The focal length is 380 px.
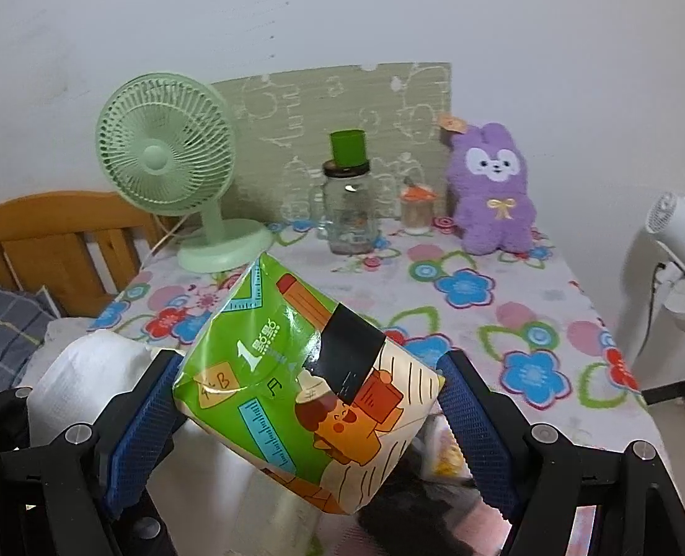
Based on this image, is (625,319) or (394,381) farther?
(625,319)

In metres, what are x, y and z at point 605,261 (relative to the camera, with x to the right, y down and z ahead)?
(0.592, -0.027, 0.707)

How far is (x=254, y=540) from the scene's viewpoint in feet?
0.517

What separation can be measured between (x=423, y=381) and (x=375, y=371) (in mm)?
15

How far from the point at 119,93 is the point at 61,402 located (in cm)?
46.6

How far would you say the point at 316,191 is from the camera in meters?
0.700

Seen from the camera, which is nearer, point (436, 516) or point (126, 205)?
point (436, 516)

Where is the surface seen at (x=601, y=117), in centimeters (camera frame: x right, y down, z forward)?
(49.5, -28.7, 55.0)

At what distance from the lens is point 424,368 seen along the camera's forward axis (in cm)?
11.0

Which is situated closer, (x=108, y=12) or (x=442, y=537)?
(x=442, y=537)

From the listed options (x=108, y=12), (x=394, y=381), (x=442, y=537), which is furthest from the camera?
(x=108, y=12)

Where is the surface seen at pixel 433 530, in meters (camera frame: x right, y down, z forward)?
(0.067, 0.179, 0.222)

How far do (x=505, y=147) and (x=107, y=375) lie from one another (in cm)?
62.0

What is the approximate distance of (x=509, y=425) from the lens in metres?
0.080

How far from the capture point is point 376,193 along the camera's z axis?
68.9 cm

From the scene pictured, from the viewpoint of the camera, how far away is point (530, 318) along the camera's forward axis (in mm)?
428

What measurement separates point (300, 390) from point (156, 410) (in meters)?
0.040

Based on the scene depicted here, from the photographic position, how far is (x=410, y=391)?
10.6cm

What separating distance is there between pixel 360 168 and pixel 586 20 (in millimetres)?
513

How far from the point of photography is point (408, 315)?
18.17 inches

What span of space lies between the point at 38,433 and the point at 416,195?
0.573m

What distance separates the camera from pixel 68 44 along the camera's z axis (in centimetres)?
53.8

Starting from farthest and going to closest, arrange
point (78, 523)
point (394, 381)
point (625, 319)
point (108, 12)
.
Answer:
point (625, 319) > point (108, 12) > point (394, 381) > point (78, 523)
